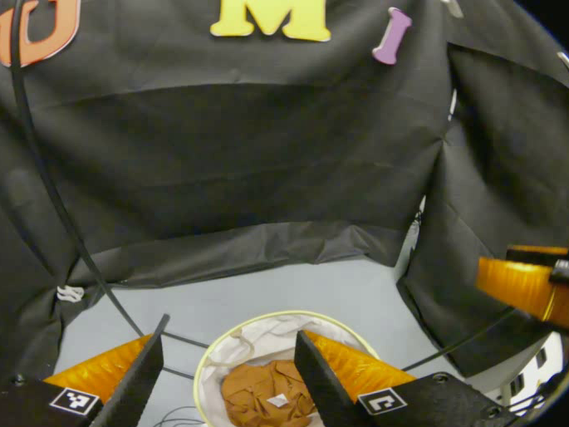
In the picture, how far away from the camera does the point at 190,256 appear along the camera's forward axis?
97.9 centimetres

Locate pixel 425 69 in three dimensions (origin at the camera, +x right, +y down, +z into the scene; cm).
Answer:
(49.9, -53.5, 67.0)

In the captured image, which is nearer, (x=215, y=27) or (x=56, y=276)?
(x=215, y=27)

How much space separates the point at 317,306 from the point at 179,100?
3.374 ft

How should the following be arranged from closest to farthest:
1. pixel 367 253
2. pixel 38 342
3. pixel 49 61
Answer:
pixel 49 61 < pixel 38 342 < pixel 367 253

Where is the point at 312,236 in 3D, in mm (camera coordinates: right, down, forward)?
(126, 112, 1156)

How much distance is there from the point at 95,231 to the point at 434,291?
4.491 feet

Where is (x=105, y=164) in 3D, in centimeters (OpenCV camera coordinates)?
(-48.0, -15.9, 59.2)

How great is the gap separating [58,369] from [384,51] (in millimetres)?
1800

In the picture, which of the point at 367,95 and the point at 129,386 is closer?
the point at 129,386

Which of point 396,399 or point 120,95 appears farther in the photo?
point 120,95

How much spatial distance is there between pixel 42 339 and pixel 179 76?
1.237m

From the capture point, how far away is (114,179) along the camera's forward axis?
632 mm

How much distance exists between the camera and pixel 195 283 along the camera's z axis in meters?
1.073

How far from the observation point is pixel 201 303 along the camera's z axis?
1.007 metres

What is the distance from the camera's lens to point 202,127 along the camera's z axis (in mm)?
630

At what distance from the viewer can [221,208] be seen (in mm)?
852

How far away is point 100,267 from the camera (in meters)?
0.868

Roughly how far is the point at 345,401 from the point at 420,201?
1.147 m

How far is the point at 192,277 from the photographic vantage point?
3.405ft

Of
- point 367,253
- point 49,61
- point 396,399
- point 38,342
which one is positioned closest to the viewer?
point 396,399

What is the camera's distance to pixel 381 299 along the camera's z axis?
1156 millimetres

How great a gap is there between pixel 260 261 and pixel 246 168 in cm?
52.3
